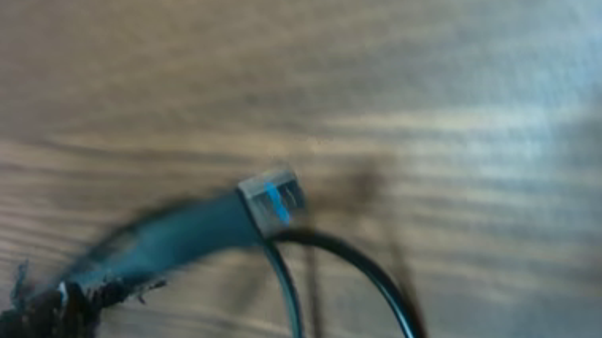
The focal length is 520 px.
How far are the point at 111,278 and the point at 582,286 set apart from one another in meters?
0.118

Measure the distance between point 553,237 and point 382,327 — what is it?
0.199 feet

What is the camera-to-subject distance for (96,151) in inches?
9.18

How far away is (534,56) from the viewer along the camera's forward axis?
133 mm

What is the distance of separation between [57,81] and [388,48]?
16.3 centimetres

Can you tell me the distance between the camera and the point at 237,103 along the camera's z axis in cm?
19.0

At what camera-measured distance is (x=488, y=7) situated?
139mm

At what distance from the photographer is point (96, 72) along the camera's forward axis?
23.1 centimetres

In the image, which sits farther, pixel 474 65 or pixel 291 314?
pixel 291 314

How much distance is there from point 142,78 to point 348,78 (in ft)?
0.311

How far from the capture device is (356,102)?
164 millimetres

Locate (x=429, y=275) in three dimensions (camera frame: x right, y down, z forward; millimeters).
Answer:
(39, 32, 155)

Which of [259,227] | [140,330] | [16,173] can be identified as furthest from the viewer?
[16,173]

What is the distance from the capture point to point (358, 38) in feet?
0.531

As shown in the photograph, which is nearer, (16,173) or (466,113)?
(466,113)

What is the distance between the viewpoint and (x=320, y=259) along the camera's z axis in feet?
0.576

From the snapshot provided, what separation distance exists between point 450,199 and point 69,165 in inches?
6.87

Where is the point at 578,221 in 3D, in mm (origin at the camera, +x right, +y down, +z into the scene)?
(74, 14, 131)

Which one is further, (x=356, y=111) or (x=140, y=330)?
(x=140, y=330)

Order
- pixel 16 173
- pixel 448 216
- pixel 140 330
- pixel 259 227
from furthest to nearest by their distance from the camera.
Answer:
pixel 16 173 → pixel 140 330 → pixel 448 216 → pixel 259 227

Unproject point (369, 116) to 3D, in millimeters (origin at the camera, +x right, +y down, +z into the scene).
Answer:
(22, -17, 162)

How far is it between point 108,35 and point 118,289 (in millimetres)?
135

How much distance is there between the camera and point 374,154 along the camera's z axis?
0.162m
